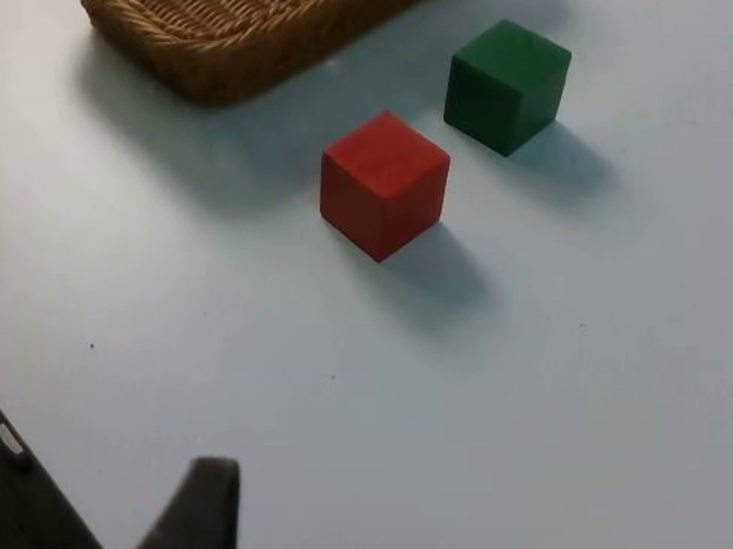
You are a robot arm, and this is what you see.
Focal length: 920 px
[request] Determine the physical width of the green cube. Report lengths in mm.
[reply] Approximately 73 millimetres.
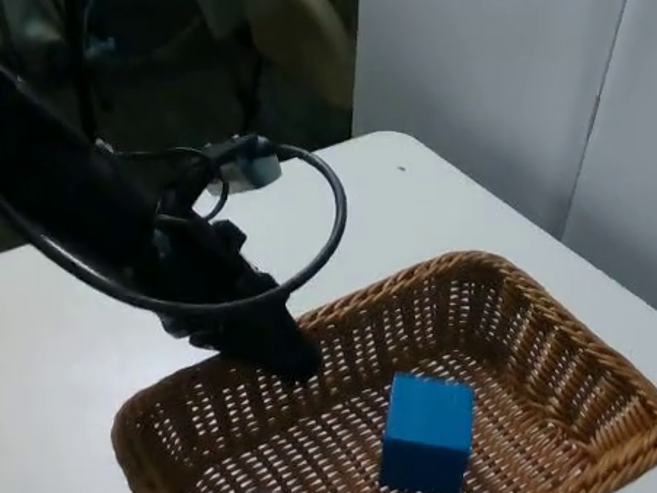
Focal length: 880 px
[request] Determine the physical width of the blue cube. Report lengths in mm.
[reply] Approximately 50 millimetres.
